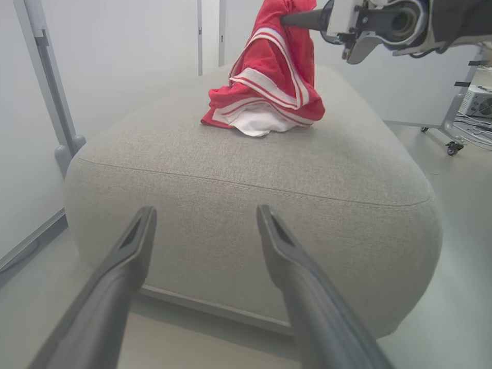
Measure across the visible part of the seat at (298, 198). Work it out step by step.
Real span ≈ 52.5 cm
Opposite edges: (63, 188), (437, 205)
Apparent span = √((437 − 63)² + (205 − 188)²) = 374 px
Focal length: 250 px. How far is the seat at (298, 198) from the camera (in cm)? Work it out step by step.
Depth = focal length × real span / apparent span = 250 × 52.5 / 374 = 35.1 cm
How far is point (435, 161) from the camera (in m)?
1.11
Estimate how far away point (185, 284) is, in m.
0.40
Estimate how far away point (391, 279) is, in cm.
29.8
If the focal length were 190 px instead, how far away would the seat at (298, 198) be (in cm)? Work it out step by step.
Depth = focal length × real span / apparent span = 190 × 52.5 / 374 = 26.7 cm
